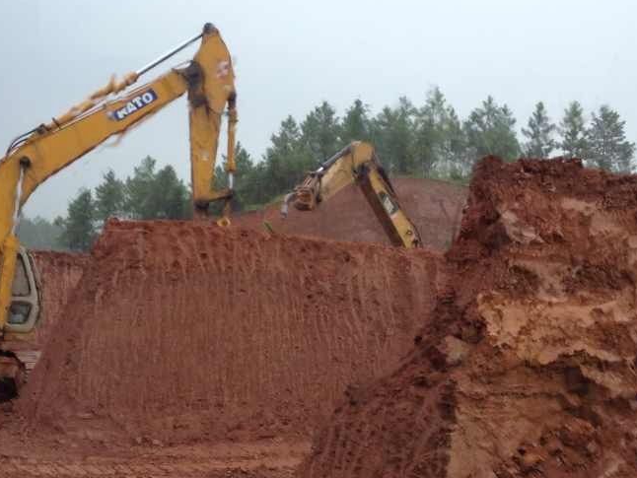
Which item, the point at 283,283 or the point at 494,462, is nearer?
the point at 494,462

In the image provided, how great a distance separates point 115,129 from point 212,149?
1.51 metres

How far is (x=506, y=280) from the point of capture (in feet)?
14.6

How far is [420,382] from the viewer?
14.8 feet

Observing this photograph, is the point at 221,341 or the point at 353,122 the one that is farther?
the point at 353,122

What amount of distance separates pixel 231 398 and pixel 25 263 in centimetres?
377

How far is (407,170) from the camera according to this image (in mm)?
44477

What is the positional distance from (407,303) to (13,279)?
6367 mm

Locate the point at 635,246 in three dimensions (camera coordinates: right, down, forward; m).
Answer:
(1.73, 0.04, 4.84)

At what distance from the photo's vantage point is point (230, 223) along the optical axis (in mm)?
14067

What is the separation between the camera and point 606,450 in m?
4.13

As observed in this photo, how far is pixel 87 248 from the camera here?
1808 inches

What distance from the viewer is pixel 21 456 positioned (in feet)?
31.8

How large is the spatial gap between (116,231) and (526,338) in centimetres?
880

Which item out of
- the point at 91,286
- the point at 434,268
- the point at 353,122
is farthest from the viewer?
the point at 353,122

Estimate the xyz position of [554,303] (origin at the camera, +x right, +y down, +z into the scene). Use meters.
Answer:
(1.19, 0.32, 4.47)

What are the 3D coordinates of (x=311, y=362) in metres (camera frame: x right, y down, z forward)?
(-0.11, 1.80, 12.80)

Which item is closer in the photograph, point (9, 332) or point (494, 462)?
point (494, 462)

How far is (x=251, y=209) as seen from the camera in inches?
1527

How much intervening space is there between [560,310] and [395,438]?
1.05 metres

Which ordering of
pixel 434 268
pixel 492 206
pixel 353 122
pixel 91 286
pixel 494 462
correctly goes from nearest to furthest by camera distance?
pixel 494 462
pixel 492 206
pixel 91 286
pixel 434 268
pixel 353 122

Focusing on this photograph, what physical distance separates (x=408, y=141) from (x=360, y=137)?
2546mm

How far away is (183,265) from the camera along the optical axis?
40.3 feet
